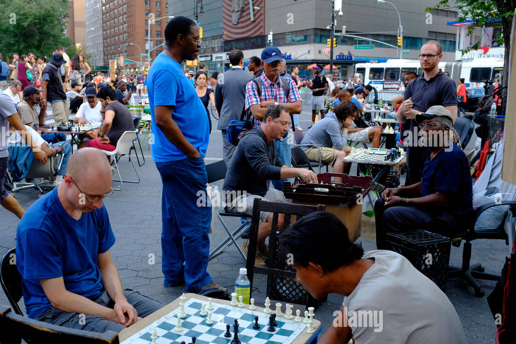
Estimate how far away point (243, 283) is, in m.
3.207
